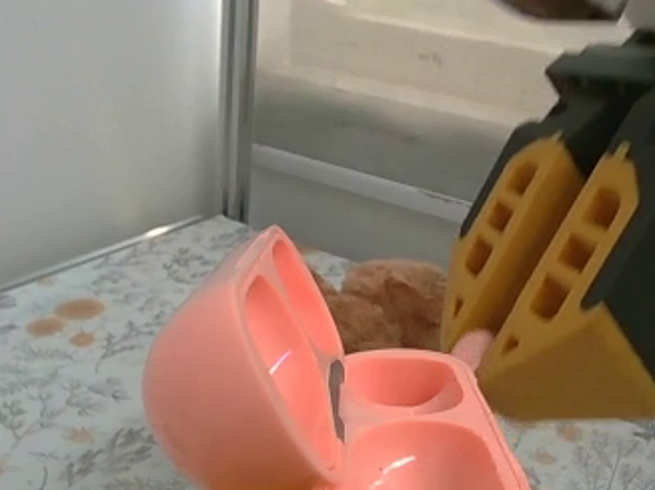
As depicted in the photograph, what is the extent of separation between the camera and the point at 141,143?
90.6cm

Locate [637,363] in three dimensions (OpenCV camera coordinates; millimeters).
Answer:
(66, 25, 162)

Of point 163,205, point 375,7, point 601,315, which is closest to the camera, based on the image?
point 601,315

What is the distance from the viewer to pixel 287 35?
964 millimetres

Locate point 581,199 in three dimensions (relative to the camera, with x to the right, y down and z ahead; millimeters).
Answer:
(58, -11, 176)

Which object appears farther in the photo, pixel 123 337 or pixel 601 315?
pixel 123 337

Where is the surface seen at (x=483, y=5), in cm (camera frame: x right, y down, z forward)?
(16.5, -25.4, 82.0)

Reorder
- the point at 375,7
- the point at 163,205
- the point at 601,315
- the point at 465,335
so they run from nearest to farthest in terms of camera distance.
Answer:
the point at 601,315 < the point at 465,335 < the point at 375,7 < the point at 163,205

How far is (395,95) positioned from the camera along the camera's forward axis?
91.2 cm

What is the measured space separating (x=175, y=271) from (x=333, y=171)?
0.860 feet

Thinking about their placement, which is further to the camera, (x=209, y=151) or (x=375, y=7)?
(x=209, y=151)

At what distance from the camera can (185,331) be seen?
0.077 m

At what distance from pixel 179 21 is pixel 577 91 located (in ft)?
2.483

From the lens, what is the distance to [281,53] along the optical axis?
97.8 cm

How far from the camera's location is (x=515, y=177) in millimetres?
207

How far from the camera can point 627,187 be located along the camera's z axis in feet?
0.540

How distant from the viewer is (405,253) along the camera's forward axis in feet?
3.145

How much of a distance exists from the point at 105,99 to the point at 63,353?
31.2 cm

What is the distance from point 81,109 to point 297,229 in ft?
1.055

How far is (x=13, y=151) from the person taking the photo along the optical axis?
780 mm

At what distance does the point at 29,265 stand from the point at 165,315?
0.199 m

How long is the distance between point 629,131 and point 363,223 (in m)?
0.808

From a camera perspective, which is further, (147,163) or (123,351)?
(147,163)
